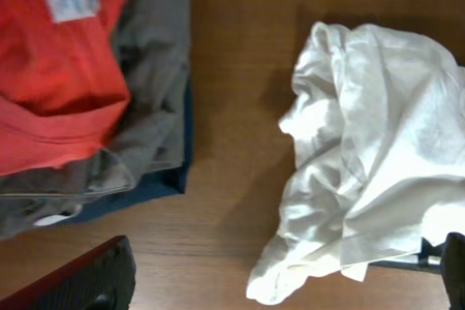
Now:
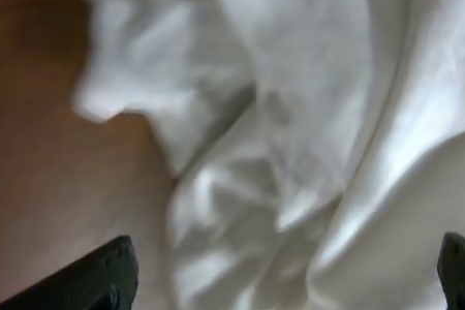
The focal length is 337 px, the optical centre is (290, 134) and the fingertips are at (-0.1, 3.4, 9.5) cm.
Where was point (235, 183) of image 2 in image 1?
[322, 176]
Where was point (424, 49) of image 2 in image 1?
[402, 128]
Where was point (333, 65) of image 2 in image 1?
[372, 128]
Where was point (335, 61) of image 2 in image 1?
[373, 128]
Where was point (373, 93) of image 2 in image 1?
[383, 142]
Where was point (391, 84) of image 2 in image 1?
[390, 139]
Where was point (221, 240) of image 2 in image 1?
[308, 200]
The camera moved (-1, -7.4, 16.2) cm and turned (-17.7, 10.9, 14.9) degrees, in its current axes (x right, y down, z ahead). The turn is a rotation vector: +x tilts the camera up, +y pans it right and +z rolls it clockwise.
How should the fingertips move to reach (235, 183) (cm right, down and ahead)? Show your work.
Same point in image 1: (322, 176)
Lens distortion: small
Corrected for the turn = (322, 176) rotated by (17.7, -10.9, -14.9) degrees = (254, 70)
Shift in y = 70 - 183 = -113 px
Pixels from centre = 70 - 134 = -64 px
Depth = (focal length * move down - pixels from centre * move ahead) / shift = (337 * (-7.4) - (-64) * 16.2) / (-113) = (-2493.8 - (-1036.8)) / (-113) = -1457 / (-113) = 12.9 cm
Right of the camera = (x - centre x) * depth / focal length = (235 - 290) * 12.9 / 337 = -2.1 cm
Down from the camera = (y - centre y) * depth / focal length = (183 - 134) * 12.9 / 337 = 1.9 cm
From the fingertips = (right, down, depth) - fingertips = (-2.1, 1.9, 12.9) - (-0.1, 3.4, 9.5) = (-2.0, -1.5, 3.4) cm
Would the fingertips close on that exact spot? no
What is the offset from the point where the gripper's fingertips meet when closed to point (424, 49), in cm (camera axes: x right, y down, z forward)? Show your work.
Same point in image 1: (402, 128)
Lens distortion: small
Corrected for the turn = (402, 128) rotated by (17.7, -10.9, -14.9) degrees = (320, 2)
Shift in x = 320 - 424 = -104 px
Pixels from centre = 320 - 290 = 30 px
Depth = (focal length * move right - pixels from centre * move ahead) / shift = (337 * (-1) - 30 * 16.2) / (-104) = (-337 - 486) / (-104) = -823 / (-104) = 7.9 cm
Right of the camera = (x - centre x) * depth / focal length = (424 - 290) * 7.9 / 337 = 3.1 cm
Down from the camera = (y - centre y) * depth / focal length = (49 - 134) * 7.9 / 337 = -2.0 cm
From the fingertips = (right, down, depth) - fingertips = (3.1, -2.0, 7.9) - (-0.1, 3.4, 9.5) = (3.2, -5.4, -1.6) cm
Would the fingertips close on that exact spot? no
